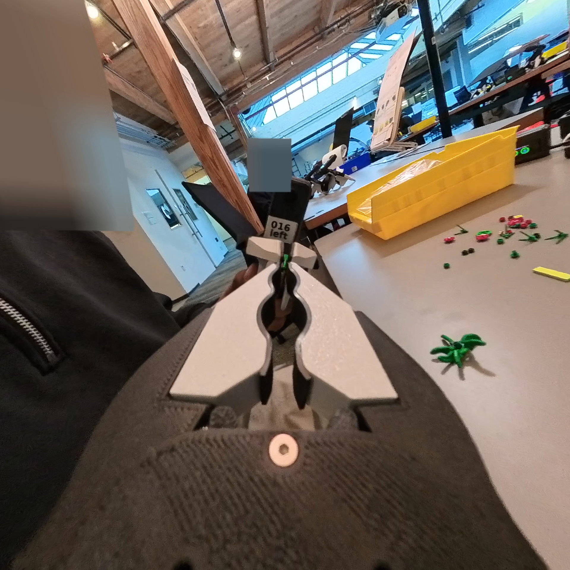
> Which of the point at (475, 55) and the point at (535, 169) is at the front, depth-wise?
point at (535, 169)
> Estimate the distance between the camera and the point at (485, 90). Use meters. Leave out the unit.
2.24
> Depth check: which is nearer the camera, the point at (260, 38) or the point at (525, 73)?
point at (525, 73)
> Find the distance between the point at (503, 48) and the camera. Use meters. Leave out the unit.
4.41
> The point at (531, 97) is how far from the camera, in meters? Leave out the unit.
2.48
> Quick check: how far is the point at (535, 169) from the point at (525, 73), in meters? Leave out the unit.
2.25
> Estimate how far the point at (475, 55) lies from the point at (531, 97) in the physical scene. Use meters. Leave out the unit.
3.75
